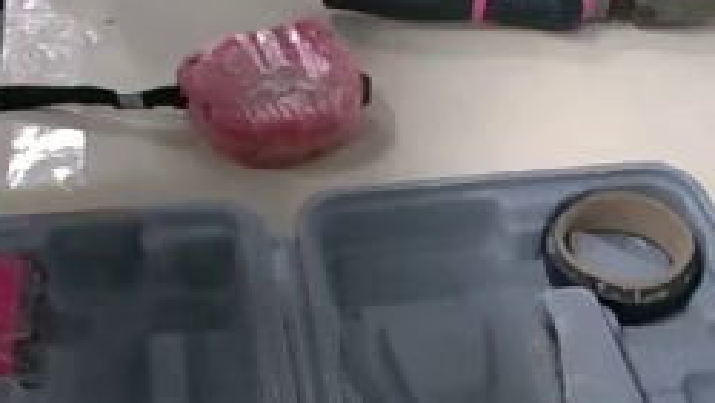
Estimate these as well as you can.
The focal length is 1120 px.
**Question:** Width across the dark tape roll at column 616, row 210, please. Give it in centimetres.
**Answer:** 4.2 centimetres.

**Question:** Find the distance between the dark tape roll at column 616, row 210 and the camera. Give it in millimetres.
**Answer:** 317 millimetres.

